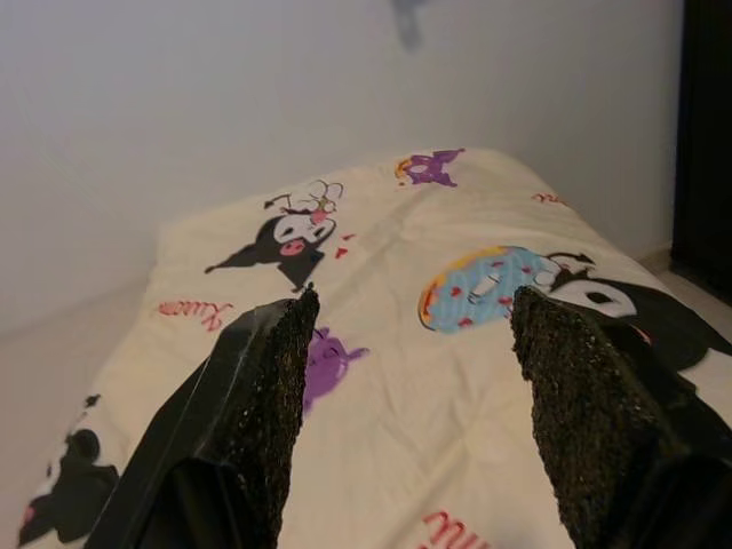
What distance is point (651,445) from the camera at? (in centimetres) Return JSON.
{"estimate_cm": 6.1}
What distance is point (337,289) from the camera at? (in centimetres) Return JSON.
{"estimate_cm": 56.2}
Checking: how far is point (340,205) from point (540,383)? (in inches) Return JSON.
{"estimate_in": 26.2}
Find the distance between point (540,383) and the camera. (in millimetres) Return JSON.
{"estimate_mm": 95}
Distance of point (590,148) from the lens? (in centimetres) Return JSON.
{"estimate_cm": 89.5}
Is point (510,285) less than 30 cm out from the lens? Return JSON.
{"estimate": false}
